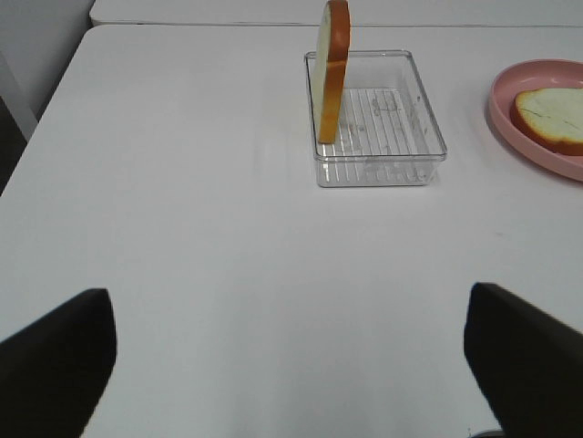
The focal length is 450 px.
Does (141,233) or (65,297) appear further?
(141,233)

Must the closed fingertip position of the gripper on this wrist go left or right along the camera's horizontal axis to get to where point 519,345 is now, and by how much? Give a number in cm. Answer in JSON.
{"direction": "right", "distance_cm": 4.9}

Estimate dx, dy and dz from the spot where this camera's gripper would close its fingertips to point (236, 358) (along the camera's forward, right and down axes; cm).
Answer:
(23.9, -4.2, 9.5)

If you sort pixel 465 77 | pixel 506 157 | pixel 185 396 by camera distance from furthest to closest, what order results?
pixel 465 77 → pixel 506 157 → pixel 185 396

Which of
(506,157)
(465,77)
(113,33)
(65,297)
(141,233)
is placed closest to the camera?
(65,297)

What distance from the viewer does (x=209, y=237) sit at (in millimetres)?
435

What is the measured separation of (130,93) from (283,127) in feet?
0.681

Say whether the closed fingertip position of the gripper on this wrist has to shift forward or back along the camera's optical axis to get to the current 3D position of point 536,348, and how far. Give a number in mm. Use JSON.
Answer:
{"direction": "back", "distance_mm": 29}

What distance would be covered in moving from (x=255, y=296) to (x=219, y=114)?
0.840 feet

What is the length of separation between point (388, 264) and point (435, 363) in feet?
0.311

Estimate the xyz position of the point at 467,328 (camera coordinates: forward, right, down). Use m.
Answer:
(0.121, 0.047, 0.034)

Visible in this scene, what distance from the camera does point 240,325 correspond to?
1.238 feet

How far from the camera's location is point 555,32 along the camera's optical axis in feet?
2.263

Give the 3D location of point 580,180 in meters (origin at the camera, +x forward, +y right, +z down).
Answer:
(0.474, 0.304, -0.020)

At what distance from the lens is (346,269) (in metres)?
0.413

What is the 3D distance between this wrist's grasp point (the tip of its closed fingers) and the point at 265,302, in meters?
0.277

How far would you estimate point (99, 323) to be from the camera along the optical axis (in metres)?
0.111

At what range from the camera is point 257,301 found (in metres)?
0.392

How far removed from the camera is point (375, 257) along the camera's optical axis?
0.423 metres

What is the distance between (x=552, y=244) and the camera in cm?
43.6

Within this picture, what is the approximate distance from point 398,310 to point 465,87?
0.352 metres

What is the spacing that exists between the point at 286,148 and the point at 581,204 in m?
0.316

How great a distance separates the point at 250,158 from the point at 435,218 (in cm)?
20.9

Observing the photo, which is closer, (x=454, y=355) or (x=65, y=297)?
(x=454, y=355)

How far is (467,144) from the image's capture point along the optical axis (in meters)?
0.527

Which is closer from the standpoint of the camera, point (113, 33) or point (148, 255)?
point (148, 255)

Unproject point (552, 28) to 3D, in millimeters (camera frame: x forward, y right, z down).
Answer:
(695, 403, -261)
